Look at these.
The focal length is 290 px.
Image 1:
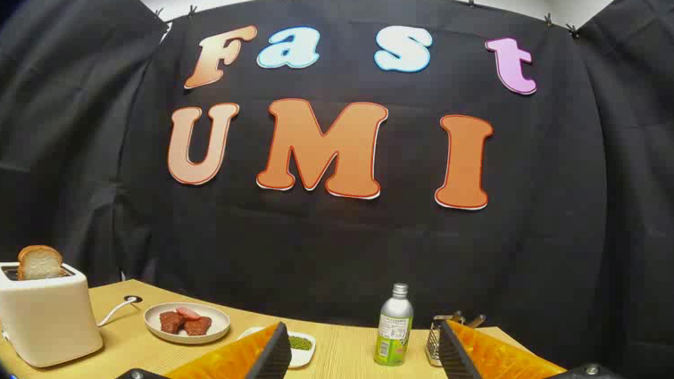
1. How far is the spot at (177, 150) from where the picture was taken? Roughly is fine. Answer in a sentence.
The spot at (177, 150) appears at a camera distance of 983 millimetres.
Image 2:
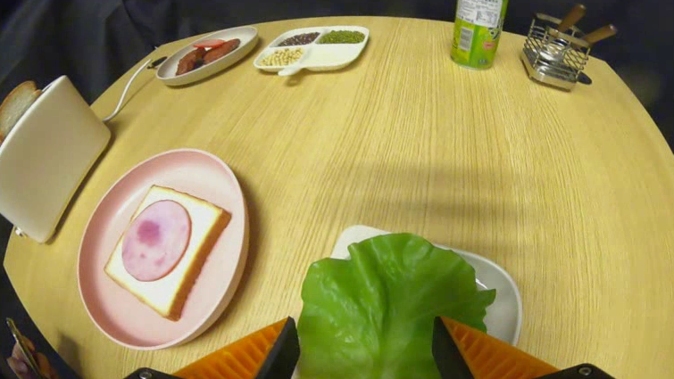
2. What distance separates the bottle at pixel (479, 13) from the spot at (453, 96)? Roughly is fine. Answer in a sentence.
In the real scene, the bottle at pixel (479, 13) and the spot at (453, 96) are separated by 130 millimetres, point to point.
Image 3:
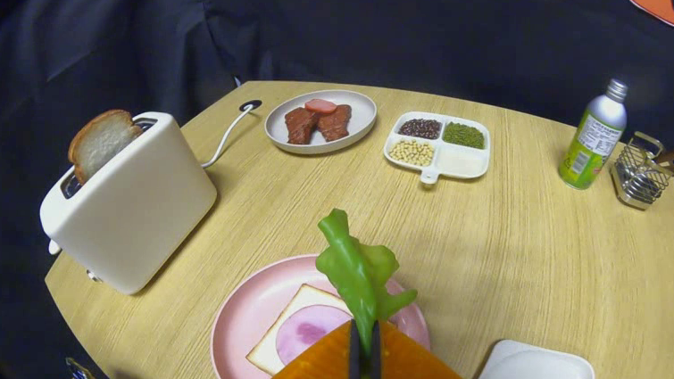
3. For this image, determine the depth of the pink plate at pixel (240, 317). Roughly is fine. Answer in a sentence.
The pink plate at pixel (240, 317) has a depth from the camera of 259 millimetres.
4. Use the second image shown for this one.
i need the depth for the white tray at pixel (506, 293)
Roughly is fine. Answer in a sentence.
The white tray at pixel (506, 293) is at a depth of 159 millimetres.
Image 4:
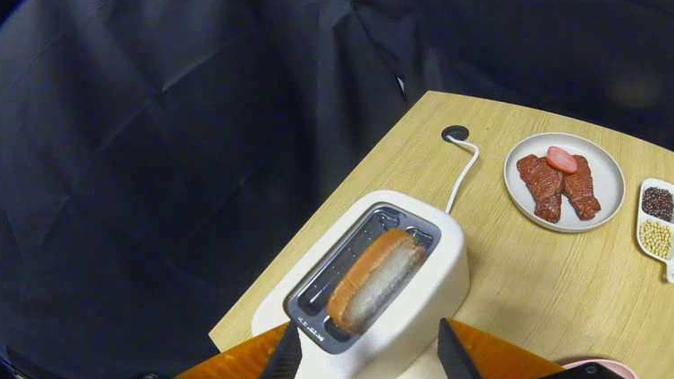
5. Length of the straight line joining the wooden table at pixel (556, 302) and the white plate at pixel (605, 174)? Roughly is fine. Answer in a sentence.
Measured point to point, the wooden table at pixel (556, 302) and the white plate at pixel (605, 174) are 267 millimetres apart.
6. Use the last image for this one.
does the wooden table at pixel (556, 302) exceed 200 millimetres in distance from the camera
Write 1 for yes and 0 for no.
1
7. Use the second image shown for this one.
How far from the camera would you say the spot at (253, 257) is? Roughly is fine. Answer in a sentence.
The range from the camera to the spot at (253, 257) is 219 millimetres.
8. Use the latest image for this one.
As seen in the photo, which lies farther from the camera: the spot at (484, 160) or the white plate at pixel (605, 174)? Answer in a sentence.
Out of the spot at (484, 160) and the white plate at pixel (605, 174), the one further from the camera is the spot at (484, 160).
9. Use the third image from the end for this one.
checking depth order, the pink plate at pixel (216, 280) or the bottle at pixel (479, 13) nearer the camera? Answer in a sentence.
Of the pink plate at pixel (216, 280) and the bottle at pixel (479, 13), the shallower in depth is the pink plate.
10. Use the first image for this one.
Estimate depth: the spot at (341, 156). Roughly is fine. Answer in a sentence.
The z-distance from the camera to the spot at (341, 156) is 829 millimetres.
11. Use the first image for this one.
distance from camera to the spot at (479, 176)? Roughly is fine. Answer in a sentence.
Seen from the camera, the spot at (479, 176) lies at a depth of 744 millimetres.
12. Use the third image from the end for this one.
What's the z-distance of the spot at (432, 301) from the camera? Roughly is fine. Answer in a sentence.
The distance from the camera to the spot at (432, 301) comes out to 136 millimetres.
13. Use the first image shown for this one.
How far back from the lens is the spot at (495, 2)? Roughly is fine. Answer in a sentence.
From where the picture was taken, the spot at (495, 2) is about 797 millimetres away.
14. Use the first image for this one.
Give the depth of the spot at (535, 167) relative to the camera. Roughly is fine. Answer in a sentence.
The spot at (535, 167) has a depth from the camera of 708 millimetres.
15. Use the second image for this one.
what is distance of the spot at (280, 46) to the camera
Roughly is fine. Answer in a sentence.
From the lens, the spot at (280, 46) is about 418 millimetres away.
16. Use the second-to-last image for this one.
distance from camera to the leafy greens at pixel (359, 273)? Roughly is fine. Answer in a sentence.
Relative to the camera, the leafy greens at pixel (359, 273) sit at a depth of 145 millimetres.
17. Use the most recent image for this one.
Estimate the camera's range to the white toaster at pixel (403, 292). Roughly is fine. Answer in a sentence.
From the lens, the white toaster at pixel (403, 292) is about 210 millimetres away.
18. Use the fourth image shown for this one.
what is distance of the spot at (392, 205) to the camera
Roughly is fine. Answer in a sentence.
The spot at (392, 205) lies at roughly 279 millimetres from the camera.
